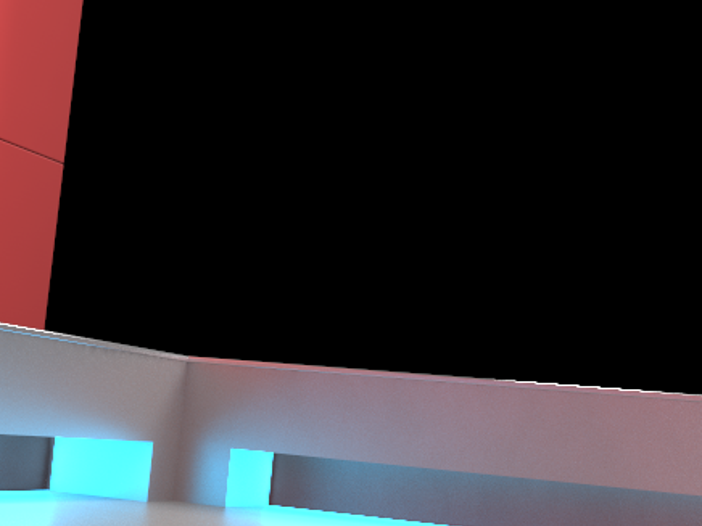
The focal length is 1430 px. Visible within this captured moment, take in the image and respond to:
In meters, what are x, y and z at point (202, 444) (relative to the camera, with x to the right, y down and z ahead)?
(-0.26, 0.32, 2.49)

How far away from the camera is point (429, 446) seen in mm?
2356

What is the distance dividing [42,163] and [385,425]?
1.48 metres

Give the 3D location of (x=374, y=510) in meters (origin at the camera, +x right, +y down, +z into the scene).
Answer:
(0.04, 0.45, 2.58)

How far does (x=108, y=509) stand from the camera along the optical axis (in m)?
2.14

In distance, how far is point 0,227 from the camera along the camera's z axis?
335 centimetres

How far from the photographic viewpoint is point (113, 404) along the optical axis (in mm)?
2278

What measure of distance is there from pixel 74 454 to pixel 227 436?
265 millimetres

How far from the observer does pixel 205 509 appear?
2355mm

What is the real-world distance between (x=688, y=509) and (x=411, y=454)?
0.47m

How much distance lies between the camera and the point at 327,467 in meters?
2.62

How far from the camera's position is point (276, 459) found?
8.72 feet

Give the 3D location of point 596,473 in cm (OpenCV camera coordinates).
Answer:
(38, 33, 226)

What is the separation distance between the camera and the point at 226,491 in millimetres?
2465

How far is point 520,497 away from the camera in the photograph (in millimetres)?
2497
